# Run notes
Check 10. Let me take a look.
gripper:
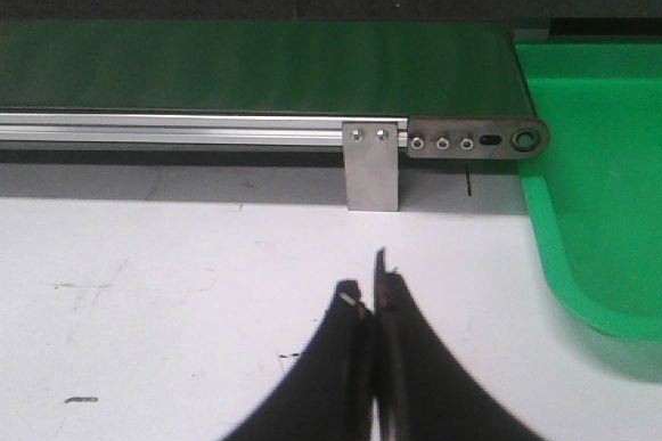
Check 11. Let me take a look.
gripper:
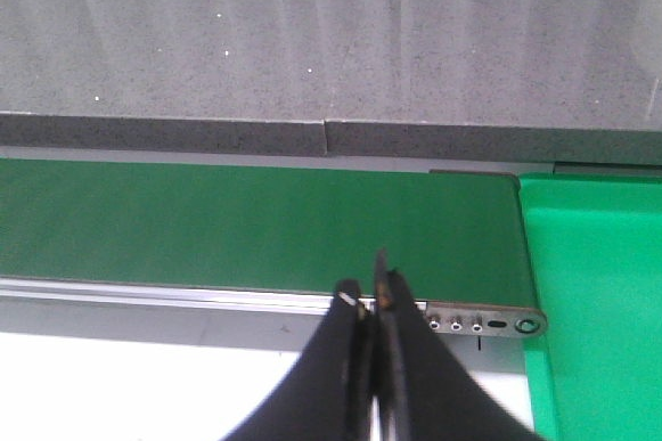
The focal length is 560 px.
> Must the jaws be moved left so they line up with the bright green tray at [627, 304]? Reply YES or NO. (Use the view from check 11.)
NO
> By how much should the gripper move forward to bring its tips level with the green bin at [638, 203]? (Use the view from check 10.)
Approximately 240 mm
